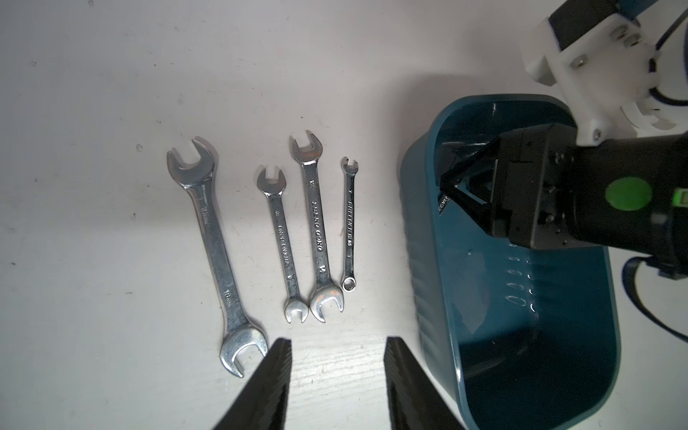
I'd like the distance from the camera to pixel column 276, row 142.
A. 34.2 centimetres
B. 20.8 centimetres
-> B
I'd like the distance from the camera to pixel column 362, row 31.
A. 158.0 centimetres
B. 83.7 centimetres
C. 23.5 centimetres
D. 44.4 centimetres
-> C
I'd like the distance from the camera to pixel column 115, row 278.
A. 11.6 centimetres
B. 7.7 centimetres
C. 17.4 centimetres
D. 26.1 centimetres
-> C
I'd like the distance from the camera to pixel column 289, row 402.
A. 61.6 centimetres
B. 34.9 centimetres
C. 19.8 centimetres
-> C
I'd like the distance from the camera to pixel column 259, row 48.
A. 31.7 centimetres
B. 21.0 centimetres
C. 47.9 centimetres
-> B
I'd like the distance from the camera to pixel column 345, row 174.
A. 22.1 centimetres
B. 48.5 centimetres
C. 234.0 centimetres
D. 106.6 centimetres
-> A
